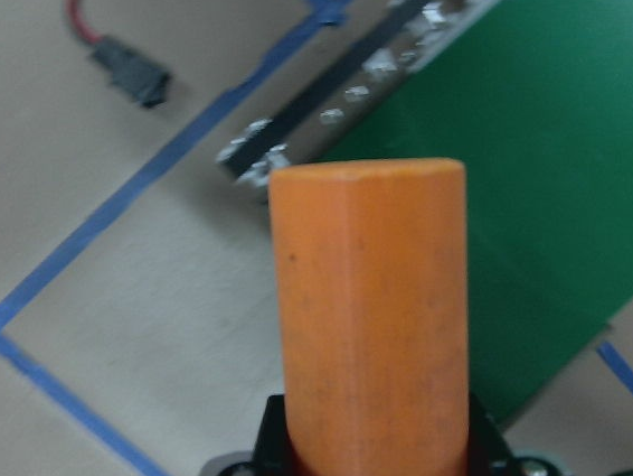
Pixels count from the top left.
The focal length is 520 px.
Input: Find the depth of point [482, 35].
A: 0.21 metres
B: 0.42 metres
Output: A
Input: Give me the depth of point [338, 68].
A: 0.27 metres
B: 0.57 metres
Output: A
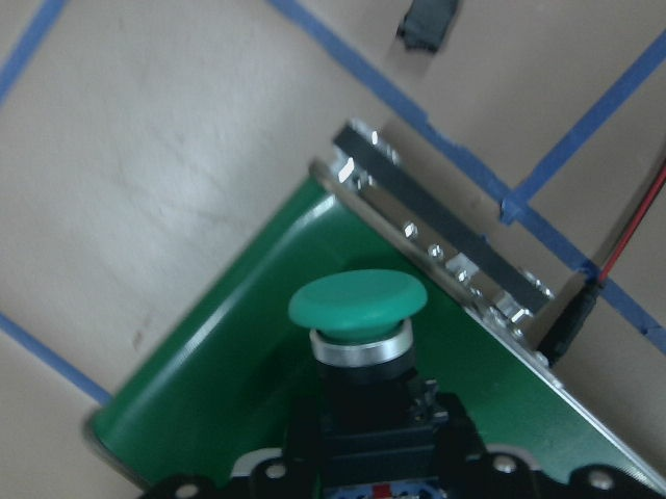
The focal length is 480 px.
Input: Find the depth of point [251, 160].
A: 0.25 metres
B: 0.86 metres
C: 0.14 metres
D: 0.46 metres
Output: A
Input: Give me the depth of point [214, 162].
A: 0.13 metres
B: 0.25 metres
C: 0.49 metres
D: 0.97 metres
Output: B
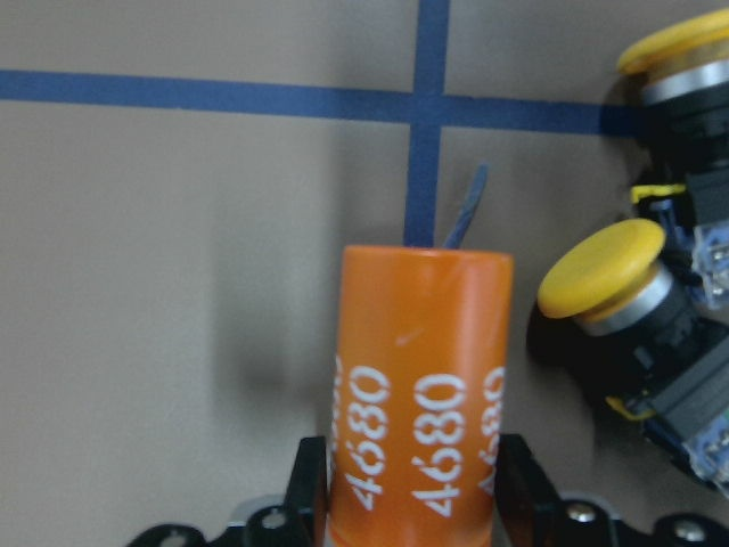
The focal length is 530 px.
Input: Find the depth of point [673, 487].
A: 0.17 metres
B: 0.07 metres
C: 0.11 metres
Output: A
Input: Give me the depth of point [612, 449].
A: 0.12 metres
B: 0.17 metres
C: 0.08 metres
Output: B
